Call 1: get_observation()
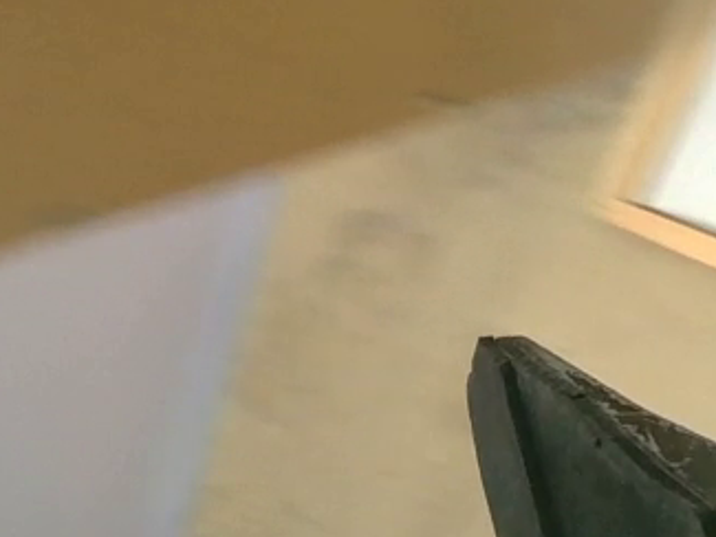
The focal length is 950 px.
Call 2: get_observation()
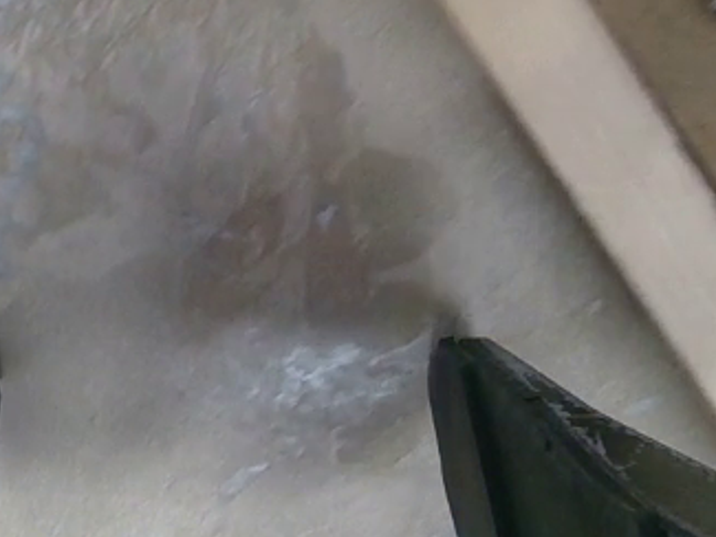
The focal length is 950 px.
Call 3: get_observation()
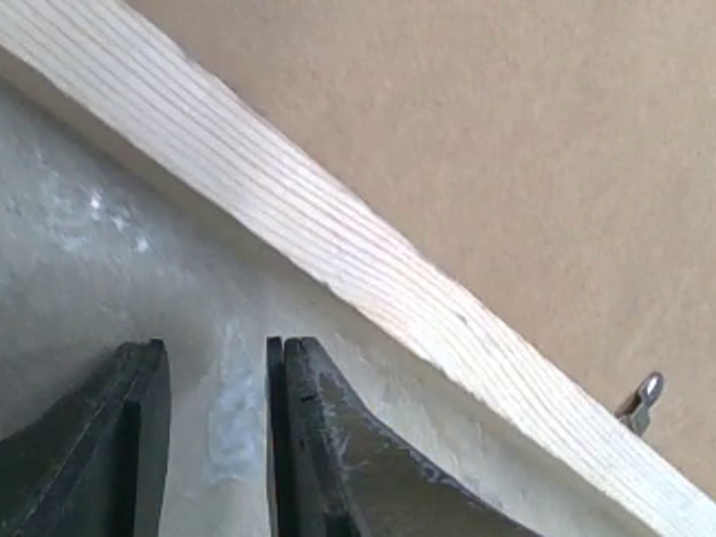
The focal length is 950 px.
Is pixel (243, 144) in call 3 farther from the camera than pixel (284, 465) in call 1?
No.
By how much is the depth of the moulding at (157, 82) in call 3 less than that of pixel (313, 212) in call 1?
56.1 cm.
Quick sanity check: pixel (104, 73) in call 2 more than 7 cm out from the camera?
Yes.
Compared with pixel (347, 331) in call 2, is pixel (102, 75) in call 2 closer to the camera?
Yes.
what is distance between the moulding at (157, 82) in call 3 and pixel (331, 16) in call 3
Approx. 3.7 cm.
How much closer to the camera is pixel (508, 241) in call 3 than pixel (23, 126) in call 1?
13.8 cm.
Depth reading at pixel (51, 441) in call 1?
Approx. 70.9 cm.
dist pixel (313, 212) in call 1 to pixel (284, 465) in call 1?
Approx. 18.2 cm.
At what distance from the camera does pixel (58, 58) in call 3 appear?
Approx. 12.1 cm.
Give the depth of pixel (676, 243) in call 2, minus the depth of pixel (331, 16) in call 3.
-3.0 cm.
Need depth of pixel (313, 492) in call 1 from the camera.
Approx. 65.7 cm.
